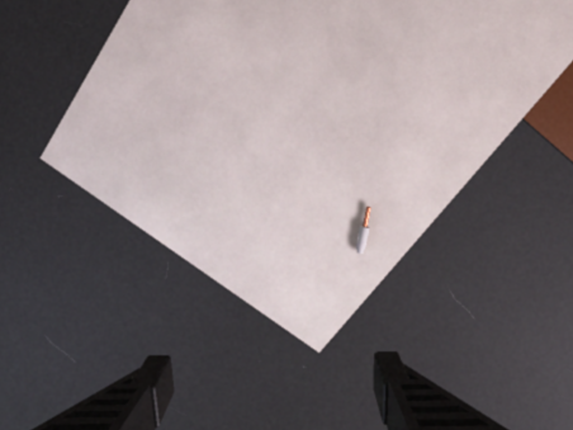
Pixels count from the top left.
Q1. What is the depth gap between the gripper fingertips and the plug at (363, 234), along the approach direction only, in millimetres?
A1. 273mm.

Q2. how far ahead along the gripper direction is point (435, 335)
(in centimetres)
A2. 28.1cm.

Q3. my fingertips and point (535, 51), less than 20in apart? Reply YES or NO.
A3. YES.

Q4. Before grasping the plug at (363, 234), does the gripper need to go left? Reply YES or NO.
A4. NO.

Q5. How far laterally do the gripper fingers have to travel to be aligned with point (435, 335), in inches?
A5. 5.5in to the right.

